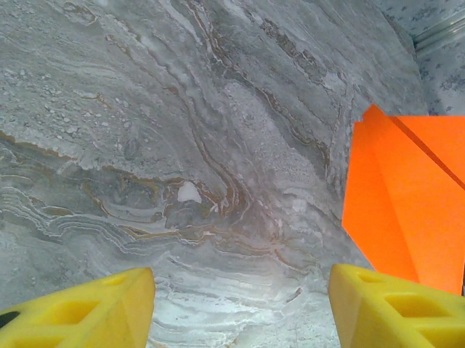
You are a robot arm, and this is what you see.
Query: How much distance separates the camera from the plane seen at x=407, y=211?
A. 34.1cm
B. 22.9cm
Result: B.
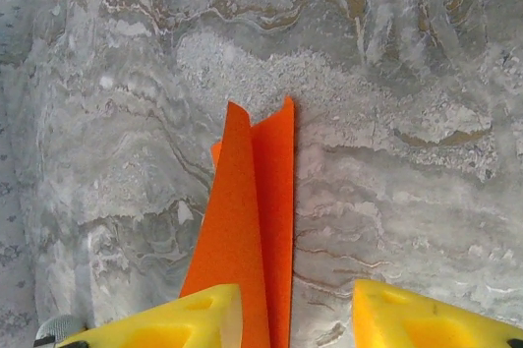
Query: How much distance separates the camera from the paper plane seen at x=249, y=214?
A. 82.9cm
B. 20.6cm
C. 166.5cm
D. 41.3cm
Result: B.
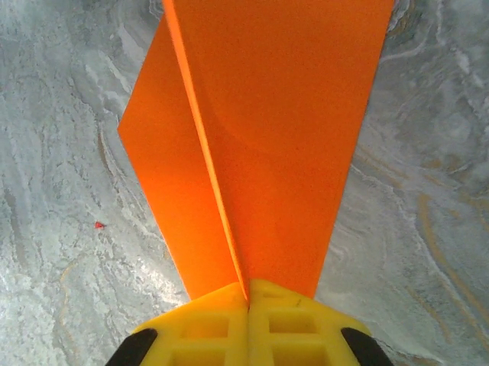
Query: How much distance separates the camera from the sheet seen at x=283, y=114?
A. 3.0cm
B. 11.0cm
C. 5.7cm
D. 21.4cm
Result: B.
